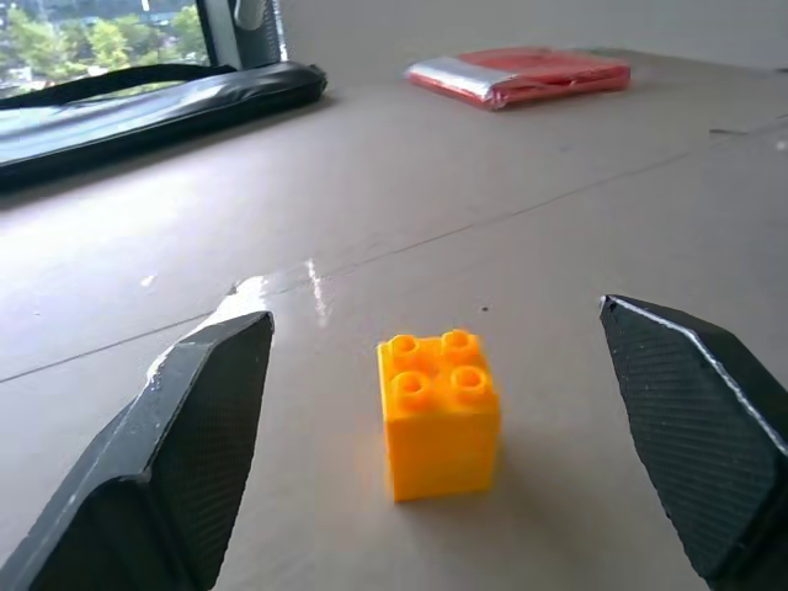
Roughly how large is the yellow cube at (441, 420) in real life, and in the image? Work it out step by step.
Physical span ≈ 4.5 cm
Edges: (434, 337), (448, 495)
Span in pixels = √((448 − 434)² + (495 − 337)²) = 159 px
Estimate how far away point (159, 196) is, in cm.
36.1
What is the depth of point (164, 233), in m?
0.304
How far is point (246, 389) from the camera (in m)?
0.086
